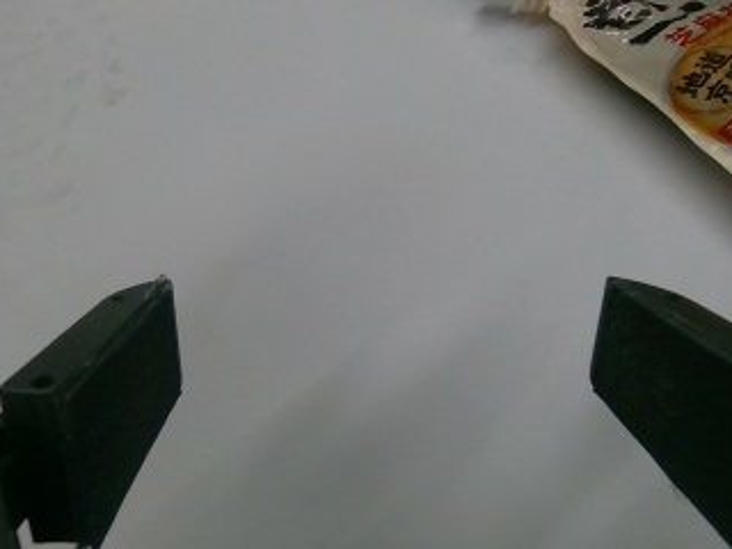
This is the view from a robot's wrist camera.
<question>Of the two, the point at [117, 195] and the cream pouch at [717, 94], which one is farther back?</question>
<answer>the point at [117, 195]</answer>
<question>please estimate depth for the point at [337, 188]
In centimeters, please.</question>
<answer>17.4 cm</answer>
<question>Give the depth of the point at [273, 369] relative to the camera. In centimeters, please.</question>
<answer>14.4 cm</answer>
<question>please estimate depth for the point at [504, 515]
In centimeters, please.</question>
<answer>11.8 cm</answer>
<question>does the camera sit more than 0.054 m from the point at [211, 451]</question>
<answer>yes</answer>
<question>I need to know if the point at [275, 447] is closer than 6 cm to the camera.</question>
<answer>no</answer>
